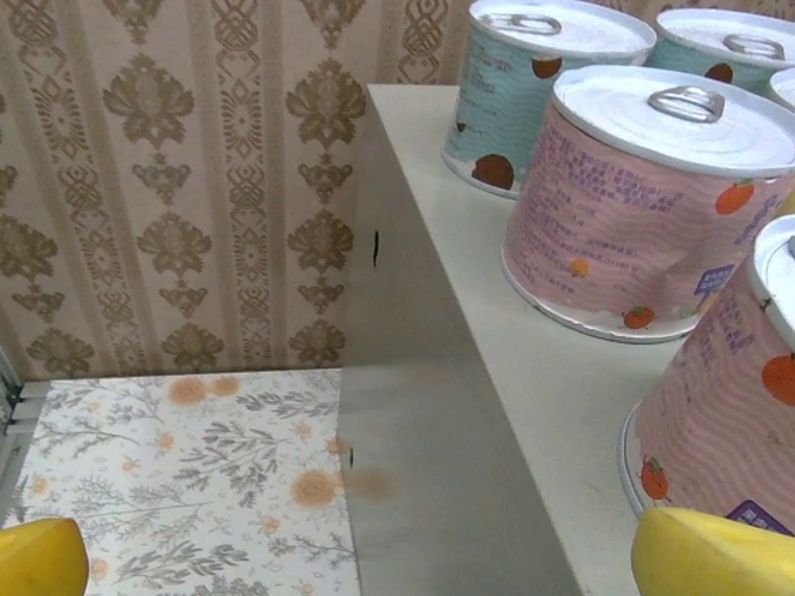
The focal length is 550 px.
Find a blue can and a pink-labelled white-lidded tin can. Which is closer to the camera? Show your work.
Blue can: at (523, 41), depth ≈ 20.3 cm
Pink-labelled white-lidded tin can: at (661, 170), depth ≈ 14.3 cm
Compare the depths: 14.3 < 20.3
Closer: pink-labelled white-lidded tin can
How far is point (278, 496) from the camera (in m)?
0.516
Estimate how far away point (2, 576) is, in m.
0.073
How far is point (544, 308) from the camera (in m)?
0.186
